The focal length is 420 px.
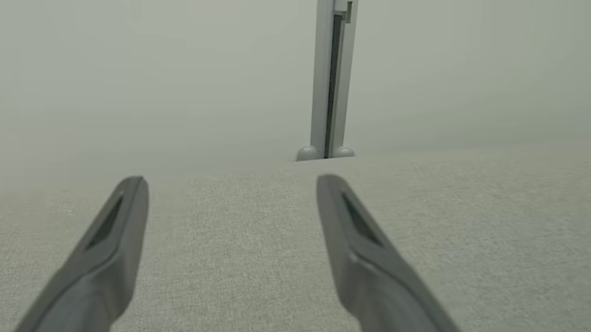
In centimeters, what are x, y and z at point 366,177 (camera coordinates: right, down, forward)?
(7.4, 1.2, 45.7)

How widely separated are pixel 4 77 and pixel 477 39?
2.733 feet

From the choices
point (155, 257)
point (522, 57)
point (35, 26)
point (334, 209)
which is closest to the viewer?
point (334, 209)

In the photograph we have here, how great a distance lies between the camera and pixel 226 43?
717 mm

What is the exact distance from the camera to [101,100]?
0.71m

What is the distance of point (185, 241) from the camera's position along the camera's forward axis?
0.34m

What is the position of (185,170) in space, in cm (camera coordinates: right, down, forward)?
(-21.2, 0.9, 80.5)

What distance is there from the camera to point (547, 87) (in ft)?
2.86

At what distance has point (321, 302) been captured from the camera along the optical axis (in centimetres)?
28.7

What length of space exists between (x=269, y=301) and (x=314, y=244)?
0.237 feet

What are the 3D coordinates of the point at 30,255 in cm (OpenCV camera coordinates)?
(-21.7, 7.4, 32.4)

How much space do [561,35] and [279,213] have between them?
724 millimetres

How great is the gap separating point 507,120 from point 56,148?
0.87 metres

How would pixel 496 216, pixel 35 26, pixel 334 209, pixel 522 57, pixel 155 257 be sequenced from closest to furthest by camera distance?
1. pixel 334 209
2. pixel 155 257
3. pixel 496 216
4. pixel 35 26
5. pixel 522 57

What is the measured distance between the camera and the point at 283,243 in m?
0.34

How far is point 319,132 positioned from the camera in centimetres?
83.6

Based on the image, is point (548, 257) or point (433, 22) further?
point (433, 22)

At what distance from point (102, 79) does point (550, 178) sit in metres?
0.66

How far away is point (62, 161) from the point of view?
0.75 metres

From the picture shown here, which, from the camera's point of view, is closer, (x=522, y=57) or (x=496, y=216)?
(x=496, y=216)

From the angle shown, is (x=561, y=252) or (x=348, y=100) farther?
(x=348, y=100)

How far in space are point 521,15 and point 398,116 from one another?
0.896ft

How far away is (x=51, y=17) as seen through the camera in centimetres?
63.4
